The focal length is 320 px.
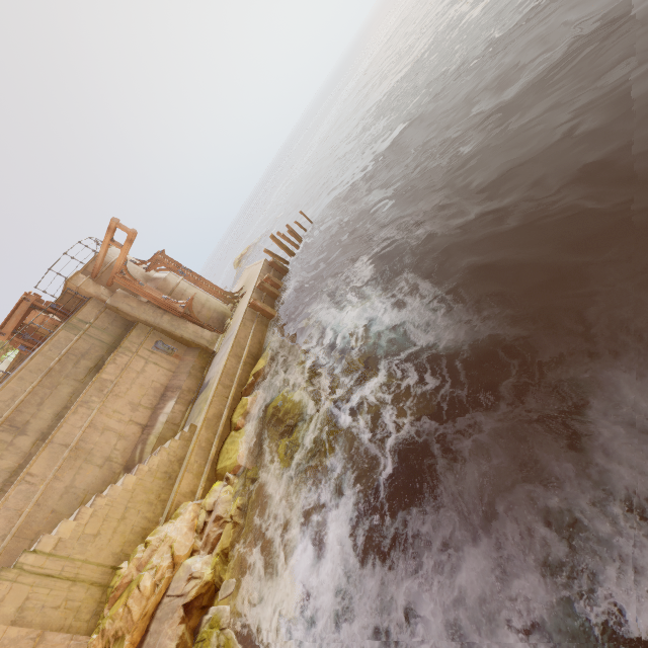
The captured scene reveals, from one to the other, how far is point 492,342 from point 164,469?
9.85 metres

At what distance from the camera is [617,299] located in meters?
4.97

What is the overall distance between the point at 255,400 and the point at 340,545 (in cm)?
722

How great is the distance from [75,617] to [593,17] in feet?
67.7

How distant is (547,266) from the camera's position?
20.8ft

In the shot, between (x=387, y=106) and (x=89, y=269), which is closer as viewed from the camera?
(x=89, y=269)

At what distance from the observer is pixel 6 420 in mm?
10414

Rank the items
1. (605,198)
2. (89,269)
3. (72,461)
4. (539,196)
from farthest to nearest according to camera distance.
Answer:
(89,269) > (72,461) > (539,196) > (605,198)

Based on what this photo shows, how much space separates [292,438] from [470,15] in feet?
91.3

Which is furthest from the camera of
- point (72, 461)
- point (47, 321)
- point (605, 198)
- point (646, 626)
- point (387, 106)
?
point (387, 106)

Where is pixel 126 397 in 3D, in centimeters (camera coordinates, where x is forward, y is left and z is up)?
(1294, 790, -293)

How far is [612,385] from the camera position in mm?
4363

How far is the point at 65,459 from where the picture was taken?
10.6 meters

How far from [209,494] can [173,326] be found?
861 centimetres

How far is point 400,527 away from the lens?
553cm

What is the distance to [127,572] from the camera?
7902 mm

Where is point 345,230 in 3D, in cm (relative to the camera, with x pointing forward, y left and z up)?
(1809, -122, 523)

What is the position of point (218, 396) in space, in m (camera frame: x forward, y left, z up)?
(12.40, 4.05, -2.77)

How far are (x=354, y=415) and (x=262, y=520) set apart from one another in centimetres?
358

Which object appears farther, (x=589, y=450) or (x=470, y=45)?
(x=470, y=45)

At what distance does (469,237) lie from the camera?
8617 mm

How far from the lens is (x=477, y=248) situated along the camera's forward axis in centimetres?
811

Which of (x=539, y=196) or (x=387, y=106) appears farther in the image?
(x=387, y=106)
